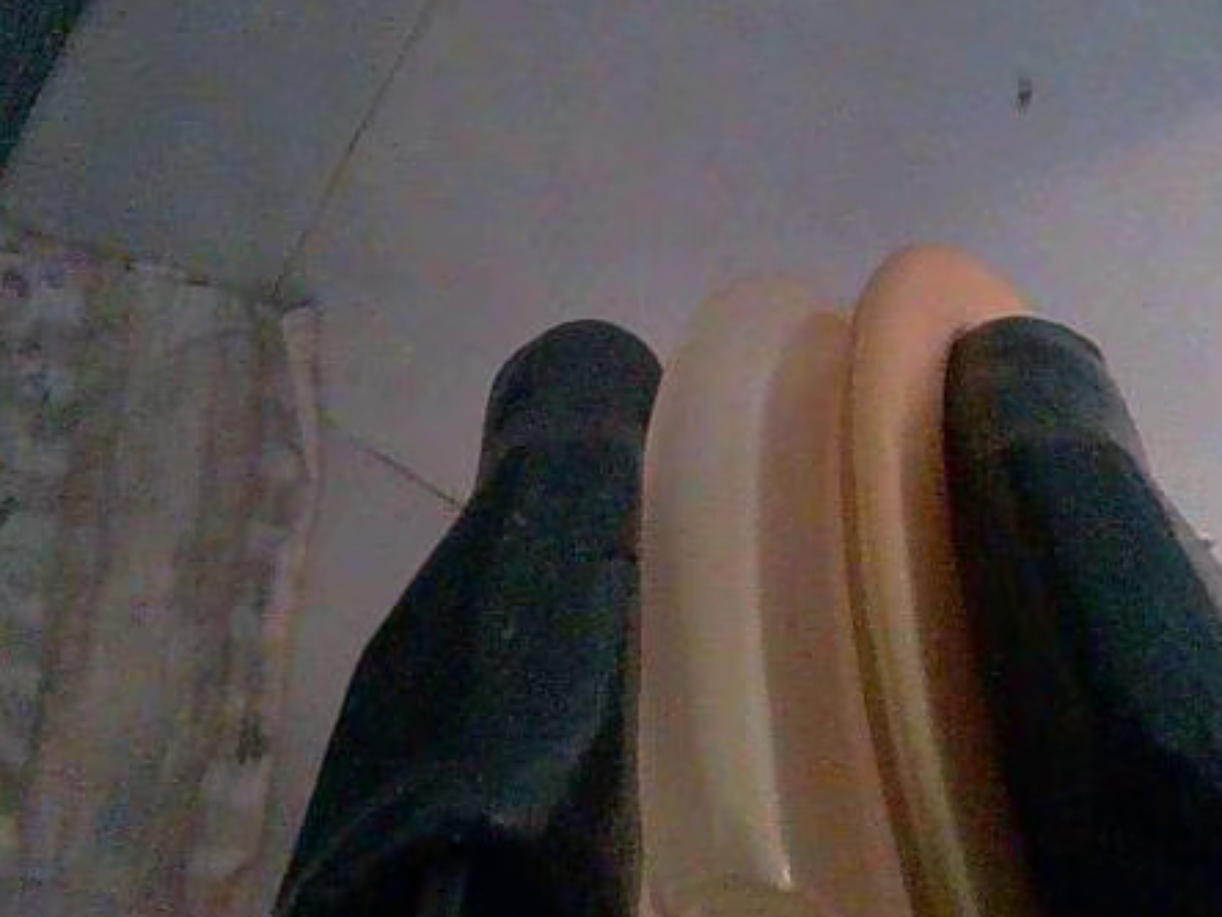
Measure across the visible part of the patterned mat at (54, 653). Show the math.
Actual size ≈ 39.6 cm
Opposite edges: (23, 876), (111, 257)
Size in pixels = √((111 - 23)² + (876 - 257)²) = 625 px
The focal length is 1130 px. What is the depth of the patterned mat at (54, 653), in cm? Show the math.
Distance from the camera = focal length × actual size / size in pixels = 1130 × 39.6 / 625 = 71.6 cm
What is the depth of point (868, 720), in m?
0.068
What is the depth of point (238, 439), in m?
0.678
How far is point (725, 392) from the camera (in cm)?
8.7
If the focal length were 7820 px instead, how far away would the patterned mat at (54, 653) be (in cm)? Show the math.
Distance from the camera = focal length × actual size / size in pixels = 7820 × 39.6 / 625 = 495.5 cm
